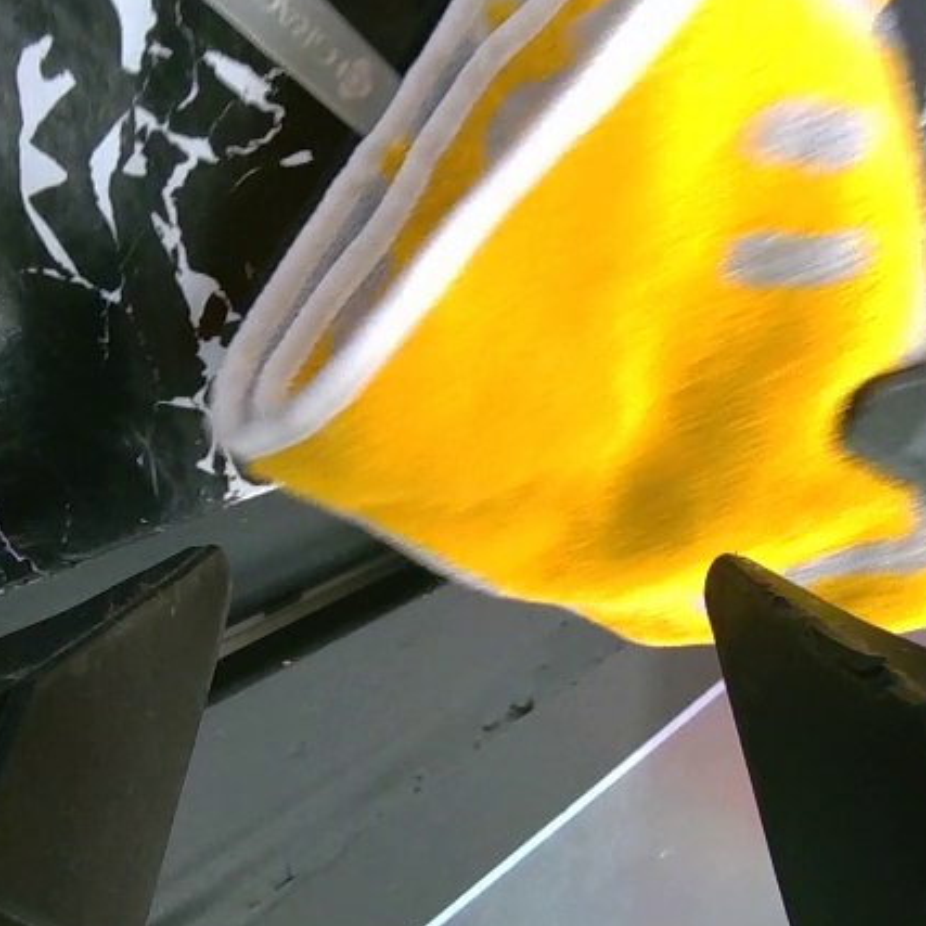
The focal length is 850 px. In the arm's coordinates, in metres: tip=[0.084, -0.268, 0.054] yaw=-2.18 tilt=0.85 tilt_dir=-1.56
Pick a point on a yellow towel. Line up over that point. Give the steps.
Yellow towel: pixel (575, 322)
Where the gripper would land: (448, 572)
Error right in the picture ≈ 0.017 m
Error up in the picture ≈ 0.045 m
Picture right, in the arm's axes = (cos(yaw), sin(yaw)) = (cos(-2.18), sin(-2.18)) = (-0.572, -0.820)
Picture up, in the arm's axes = (-sin(yaw), cos(yaw)) = (0.820, -0.572)
Move = error right × picture right + error up × picture up = 0.017 × (-0.572, -0.820) + 0.045 × (0.820, -0.572) = (0.027, -0.040) m
Target = tip + move = (0.084, -0.268) + (0.027, -0.040) = (0.111, -0.308) m
Distance to move = √(0.027² + (-0.040)²) = 0.048 m
Lined up before moving (within 0.02 m)? 0.048 ≥ 0.02, so no
